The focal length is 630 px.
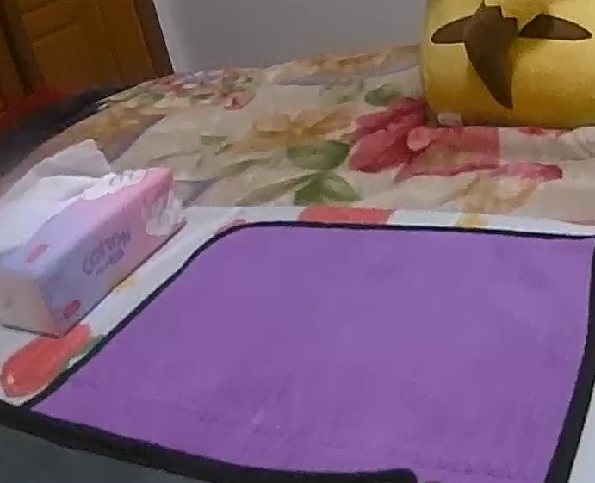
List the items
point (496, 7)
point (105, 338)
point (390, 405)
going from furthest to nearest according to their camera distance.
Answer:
point (496, 7) → point (105, 338) → point (390, 405)

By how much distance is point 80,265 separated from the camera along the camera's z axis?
0.436 metres

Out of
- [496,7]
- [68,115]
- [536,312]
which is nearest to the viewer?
[536,312]

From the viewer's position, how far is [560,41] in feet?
1.741

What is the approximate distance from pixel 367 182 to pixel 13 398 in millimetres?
347

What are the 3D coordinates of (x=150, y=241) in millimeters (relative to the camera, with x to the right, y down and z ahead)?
(-117, -2, 498)

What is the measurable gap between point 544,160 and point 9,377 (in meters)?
0.463

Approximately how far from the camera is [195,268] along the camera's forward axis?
45.0 cm

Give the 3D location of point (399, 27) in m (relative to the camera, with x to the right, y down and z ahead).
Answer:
(0.253, -0.582, 1.645)

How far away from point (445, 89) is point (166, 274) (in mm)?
325

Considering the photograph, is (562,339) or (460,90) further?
(460,90)

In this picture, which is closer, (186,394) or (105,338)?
(186,394)

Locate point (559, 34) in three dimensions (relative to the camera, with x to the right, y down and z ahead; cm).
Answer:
(22.9, -19.8, 53.0)

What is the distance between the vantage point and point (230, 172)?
67.1cm

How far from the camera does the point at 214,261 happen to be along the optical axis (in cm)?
45.0

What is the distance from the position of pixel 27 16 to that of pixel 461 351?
161.9 centimetres

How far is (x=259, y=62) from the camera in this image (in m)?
1.897

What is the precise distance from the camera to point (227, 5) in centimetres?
184.6

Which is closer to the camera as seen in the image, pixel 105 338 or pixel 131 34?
pixel 105 338

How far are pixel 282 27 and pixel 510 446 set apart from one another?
172.4 cm

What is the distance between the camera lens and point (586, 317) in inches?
11.77

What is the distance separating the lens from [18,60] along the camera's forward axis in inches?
37.54

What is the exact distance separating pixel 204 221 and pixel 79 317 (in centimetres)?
13.9
